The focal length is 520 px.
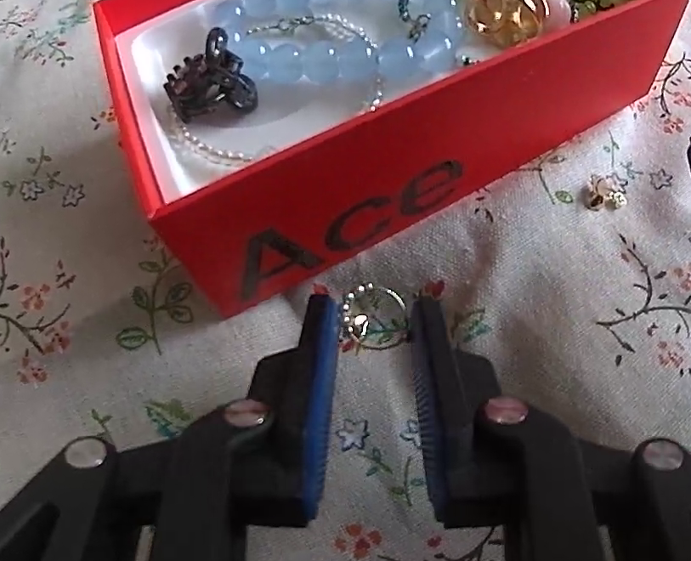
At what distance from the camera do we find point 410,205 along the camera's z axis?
0.14 meters

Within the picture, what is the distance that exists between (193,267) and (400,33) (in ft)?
0.30

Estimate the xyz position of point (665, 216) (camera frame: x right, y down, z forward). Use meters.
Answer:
(0.108, -0.018, 0.153)

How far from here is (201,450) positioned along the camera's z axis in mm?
75

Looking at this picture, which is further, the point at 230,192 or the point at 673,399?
the point at 673,399

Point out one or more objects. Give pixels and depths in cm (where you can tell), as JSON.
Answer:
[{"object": "red box", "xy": [393, 191], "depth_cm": 13.5}, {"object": "small gold earring", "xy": [607, 191], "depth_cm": 15.9}, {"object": "small silver earring", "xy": [368, 315], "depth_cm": 15.0}, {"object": "blue bead bracelet", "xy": [333, 21]}]

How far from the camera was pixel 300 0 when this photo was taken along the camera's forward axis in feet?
0.49

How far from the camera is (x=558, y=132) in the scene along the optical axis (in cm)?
15.6

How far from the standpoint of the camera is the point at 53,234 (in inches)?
6.36

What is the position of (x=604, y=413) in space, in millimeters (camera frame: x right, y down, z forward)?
(68, 38, 126)

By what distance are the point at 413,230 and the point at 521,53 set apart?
2.47 inches

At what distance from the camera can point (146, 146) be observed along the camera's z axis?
121 mm

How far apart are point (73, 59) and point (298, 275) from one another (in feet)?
0.47

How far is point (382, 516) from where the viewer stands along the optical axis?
12.7 cm

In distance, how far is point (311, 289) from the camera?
156 mm

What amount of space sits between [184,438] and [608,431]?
10.5 cm

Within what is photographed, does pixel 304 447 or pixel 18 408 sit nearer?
pixel 304 447

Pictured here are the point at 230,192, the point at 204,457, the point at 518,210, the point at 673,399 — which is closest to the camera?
the point at 204,457
